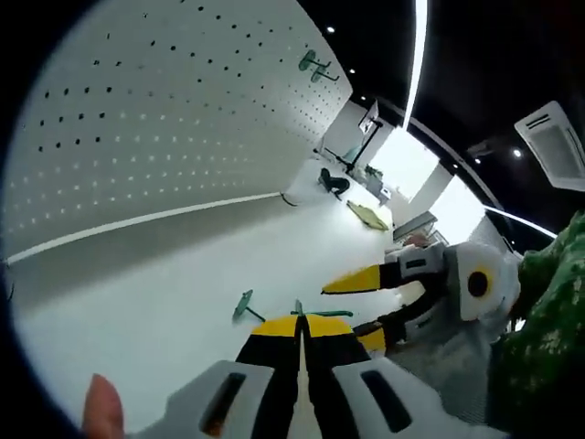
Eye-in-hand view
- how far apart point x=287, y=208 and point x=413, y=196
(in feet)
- approx 17.8 feet
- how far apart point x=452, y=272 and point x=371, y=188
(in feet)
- approx 10.2 feet
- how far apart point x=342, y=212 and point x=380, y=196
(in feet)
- approx 8.8 feet
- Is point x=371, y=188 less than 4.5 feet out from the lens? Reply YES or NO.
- NO
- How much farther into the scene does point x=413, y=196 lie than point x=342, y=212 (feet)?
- Around 13.1 feet, I think.
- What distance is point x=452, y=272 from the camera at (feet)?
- Roughly 0.4 feet from the viewpoint.
